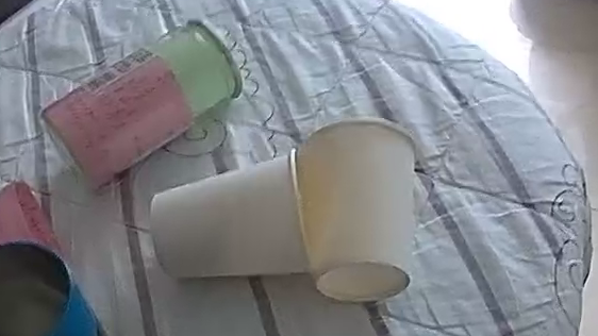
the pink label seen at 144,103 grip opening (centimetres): 8.6
